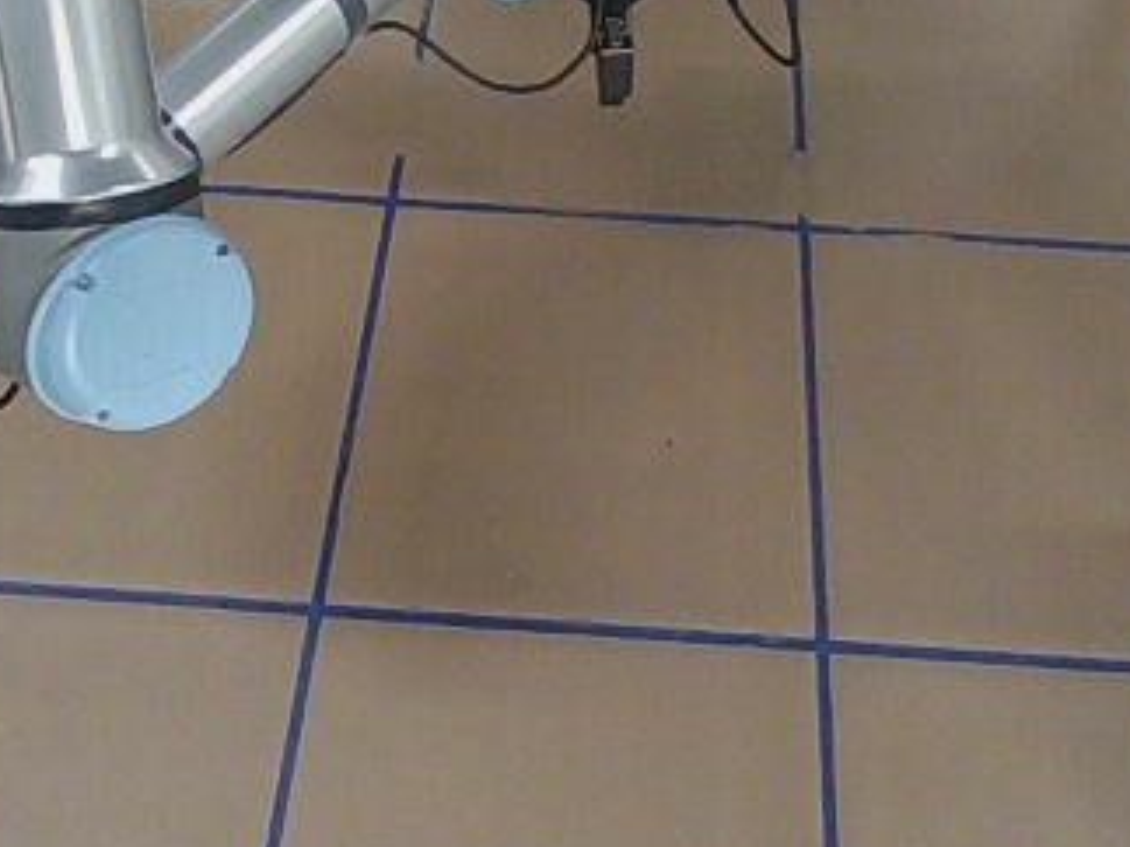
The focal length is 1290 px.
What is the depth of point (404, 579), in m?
1.04
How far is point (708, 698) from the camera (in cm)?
98.2
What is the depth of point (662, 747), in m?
0.96
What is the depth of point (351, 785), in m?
0.95
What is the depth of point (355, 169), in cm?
127.7
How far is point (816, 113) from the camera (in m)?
1.32
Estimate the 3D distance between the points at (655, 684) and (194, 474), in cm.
42.0
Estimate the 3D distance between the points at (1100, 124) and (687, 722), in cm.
74.1
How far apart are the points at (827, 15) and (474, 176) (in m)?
0.44
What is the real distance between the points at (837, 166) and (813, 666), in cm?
49.9
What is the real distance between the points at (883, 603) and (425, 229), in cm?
53.2
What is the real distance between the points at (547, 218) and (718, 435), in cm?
27.3
